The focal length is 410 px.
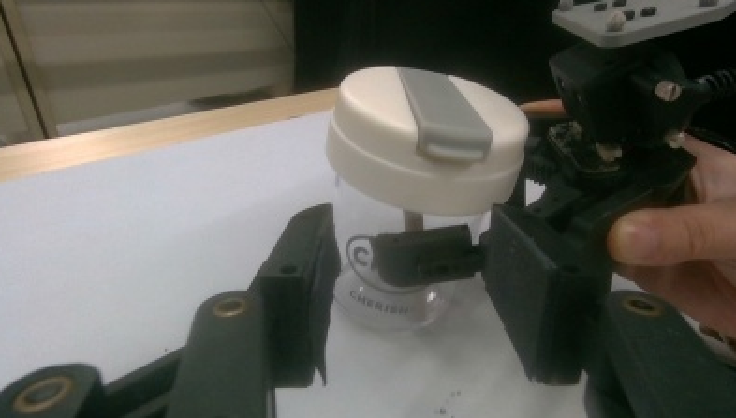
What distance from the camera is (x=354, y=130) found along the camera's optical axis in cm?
14.7

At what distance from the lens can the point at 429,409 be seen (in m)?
0.179

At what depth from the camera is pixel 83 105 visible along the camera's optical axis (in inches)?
50.16

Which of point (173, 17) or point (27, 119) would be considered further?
point (173, 17)

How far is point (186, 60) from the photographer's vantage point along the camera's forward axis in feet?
4.704

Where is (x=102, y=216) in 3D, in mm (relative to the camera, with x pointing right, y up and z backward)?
(-167, -5, -255)

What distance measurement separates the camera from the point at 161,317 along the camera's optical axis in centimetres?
19.9

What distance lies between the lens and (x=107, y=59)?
126.1 cm

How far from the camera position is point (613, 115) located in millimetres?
146

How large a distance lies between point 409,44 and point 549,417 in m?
1.150

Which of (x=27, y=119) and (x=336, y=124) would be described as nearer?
(x=336, y=124)

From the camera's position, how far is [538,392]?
0.192 m

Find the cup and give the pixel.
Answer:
(388,287)

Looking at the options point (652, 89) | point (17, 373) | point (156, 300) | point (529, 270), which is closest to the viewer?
point (529, 270)

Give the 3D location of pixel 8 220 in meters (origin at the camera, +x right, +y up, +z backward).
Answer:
(-0.212, -0.007, -0.241)

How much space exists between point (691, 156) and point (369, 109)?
12.5cm

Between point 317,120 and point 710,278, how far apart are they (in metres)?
0.344

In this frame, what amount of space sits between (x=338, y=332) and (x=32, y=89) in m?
1.385
